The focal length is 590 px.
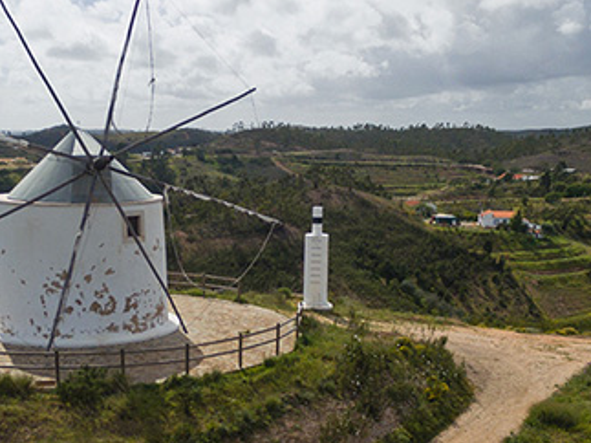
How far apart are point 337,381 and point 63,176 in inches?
344

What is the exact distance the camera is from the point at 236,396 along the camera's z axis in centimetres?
1282

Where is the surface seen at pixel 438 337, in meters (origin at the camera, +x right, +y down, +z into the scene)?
(4.72, 3.86, 19.51)

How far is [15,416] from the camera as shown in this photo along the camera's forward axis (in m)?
11.3

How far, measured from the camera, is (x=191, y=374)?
13449mm

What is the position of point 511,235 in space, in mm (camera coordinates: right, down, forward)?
(25699, 1652, 70360)

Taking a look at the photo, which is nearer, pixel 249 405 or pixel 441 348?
pixel 249 405

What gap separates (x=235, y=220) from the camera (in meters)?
54.6

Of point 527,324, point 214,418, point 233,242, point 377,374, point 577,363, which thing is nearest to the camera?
point 214,418

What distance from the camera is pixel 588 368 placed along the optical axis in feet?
58.5

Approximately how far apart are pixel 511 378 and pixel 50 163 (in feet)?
47.1

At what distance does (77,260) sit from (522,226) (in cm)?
6656

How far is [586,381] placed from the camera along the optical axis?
1691cm

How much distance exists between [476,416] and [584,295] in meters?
51.1

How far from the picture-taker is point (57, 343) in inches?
582

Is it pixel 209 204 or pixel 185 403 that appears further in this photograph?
pixel 209 204

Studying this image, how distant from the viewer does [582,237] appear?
7540 cm

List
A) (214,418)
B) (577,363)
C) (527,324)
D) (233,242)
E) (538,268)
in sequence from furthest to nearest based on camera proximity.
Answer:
(538,268), (233,242), (527,324), (577,363), (214,418)

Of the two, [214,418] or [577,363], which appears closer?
[214,418]

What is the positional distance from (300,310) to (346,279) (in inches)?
1177

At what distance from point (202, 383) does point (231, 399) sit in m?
0.81

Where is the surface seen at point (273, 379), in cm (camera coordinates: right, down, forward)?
(-52, 372, 1371)

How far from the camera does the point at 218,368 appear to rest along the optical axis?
548 inches
